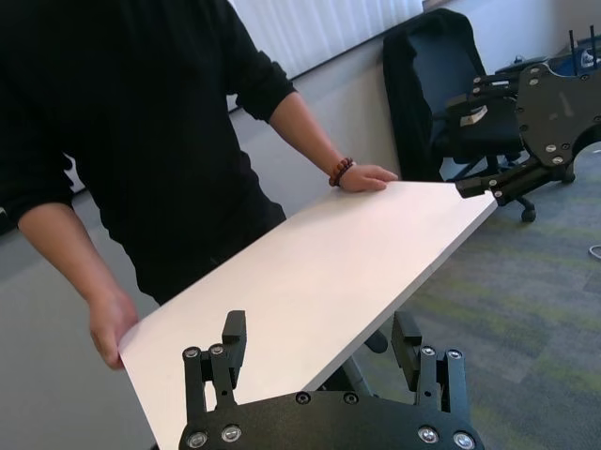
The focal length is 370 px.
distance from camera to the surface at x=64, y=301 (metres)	1.20
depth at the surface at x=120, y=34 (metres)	0.60
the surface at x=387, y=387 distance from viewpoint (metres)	1.26
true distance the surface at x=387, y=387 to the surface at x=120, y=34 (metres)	1.24
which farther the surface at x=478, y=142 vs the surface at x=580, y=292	surface at x=478, y=142
